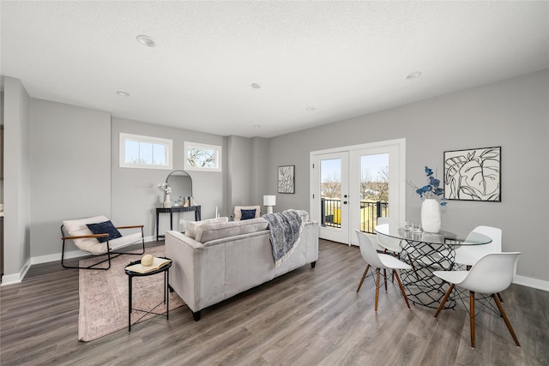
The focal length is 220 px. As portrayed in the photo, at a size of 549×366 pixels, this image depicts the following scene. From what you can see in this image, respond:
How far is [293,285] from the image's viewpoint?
110 inches

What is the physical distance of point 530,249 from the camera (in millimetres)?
2746

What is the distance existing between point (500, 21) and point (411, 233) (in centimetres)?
207

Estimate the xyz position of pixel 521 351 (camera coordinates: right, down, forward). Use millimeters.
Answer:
(1896, 1288, 1669)

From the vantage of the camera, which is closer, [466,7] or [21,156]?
[466,7]

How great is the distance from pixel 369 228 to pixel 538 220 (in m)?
2.23

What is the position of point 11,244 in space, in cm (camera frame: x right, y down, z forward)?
(-343, 81, 284)

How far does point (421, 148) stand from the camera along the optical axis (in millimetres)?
3650

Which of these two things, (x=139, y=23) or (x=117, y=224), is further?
(x=117, y=224)

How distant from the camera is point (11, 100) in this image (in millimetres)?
2842

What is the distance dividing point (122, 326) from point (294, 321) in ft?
5.14

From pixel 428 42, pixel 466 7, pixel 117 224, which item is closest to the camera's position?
pixel 466 7

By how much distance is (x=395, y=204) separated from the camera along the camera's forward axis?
3.94 m

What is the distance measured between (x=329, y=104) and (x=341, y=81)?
2.77ft

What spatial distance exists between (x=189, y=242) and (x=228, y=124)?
11.5 ft

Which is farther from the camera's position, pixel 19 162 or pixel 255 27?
pixel 19 162

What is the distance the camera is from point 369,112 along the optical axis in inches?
168

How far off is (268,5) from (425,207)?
262 centimetres

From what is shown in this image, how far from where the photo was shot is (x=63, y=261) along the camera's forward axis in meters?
3.62

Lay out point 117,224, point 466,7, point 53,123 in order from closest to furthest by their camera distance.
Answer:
point 466,7, point 53,123, point 117,224

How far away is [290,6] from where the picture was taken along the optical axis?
1.73 m

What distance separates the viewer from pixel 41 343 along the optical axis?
1769mm

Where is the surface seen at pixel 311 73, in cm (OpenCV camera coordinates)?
(48, -140, 278)
